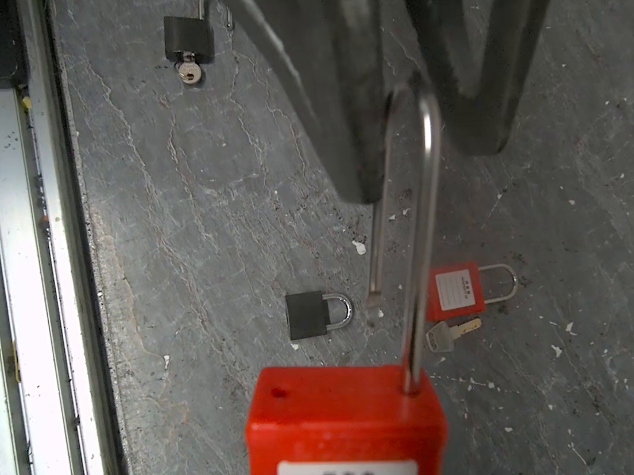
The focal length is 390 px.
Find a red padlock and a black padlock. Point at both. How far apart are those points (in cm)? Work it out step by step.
Red padlock: at (344, 428), depth ≈ 7.3 cm
Black padlock: at (305, 306), depth ≈ 28.9 cm
Difference in the image plane ≈ 2.8 cm
Depth difference = 28.9 − 7.3 = 21.6 cm
Total distance = √(difference in the image plane² + depth difference²) = √(2.8² + 21.6²) = 21.8 cm
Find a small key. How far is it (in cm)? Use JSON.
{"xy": [443, 335], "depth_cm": 32.1}
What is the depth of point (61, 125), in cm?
28.0
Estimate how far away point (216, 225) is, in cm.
29.4
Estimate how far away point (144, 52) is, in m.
0.299
